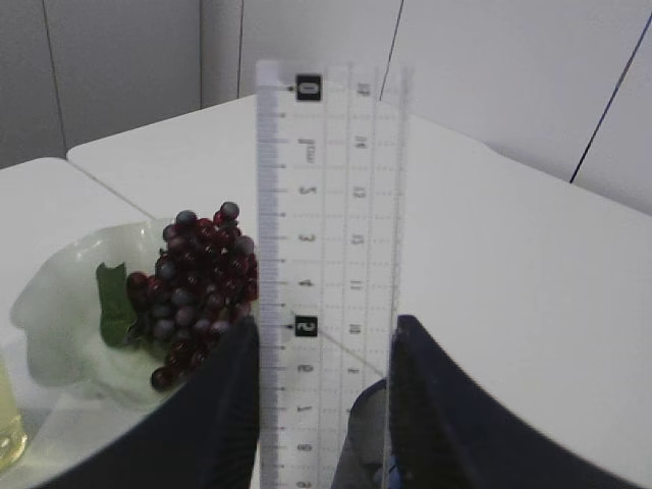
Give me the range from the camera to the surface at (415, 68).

37.7 inches or so.

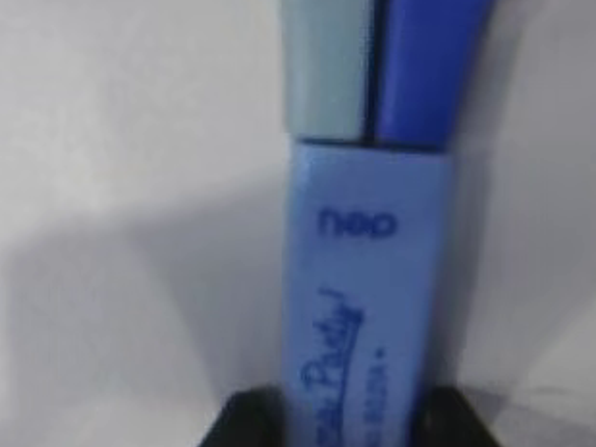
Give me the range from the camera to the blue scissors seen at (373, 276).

4.1 inches or so.

